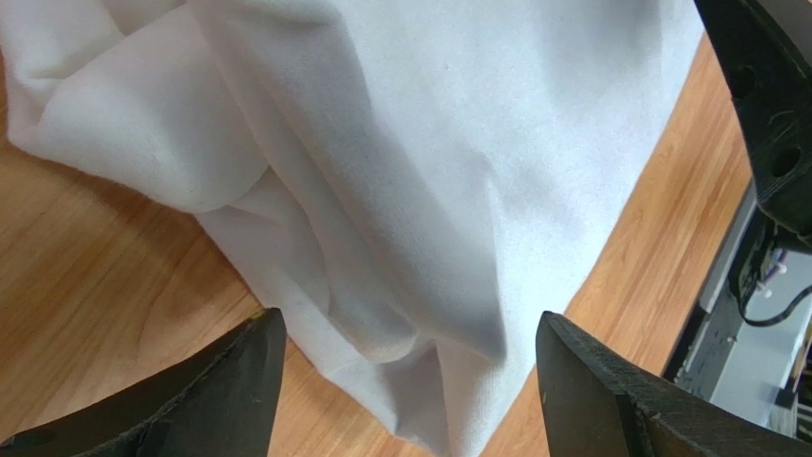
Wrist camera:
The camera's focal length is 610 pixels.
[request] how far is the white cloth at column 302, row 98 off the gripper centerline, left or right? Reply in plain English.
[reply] I'd say 1.6 cm left.
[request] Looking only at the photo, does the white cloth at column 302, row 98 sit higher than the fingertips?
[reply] Yes.
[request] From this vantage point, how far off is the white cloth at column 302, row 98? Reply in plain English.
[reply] The camera is 9.4 cm from the white cloth at column 302, row 98.
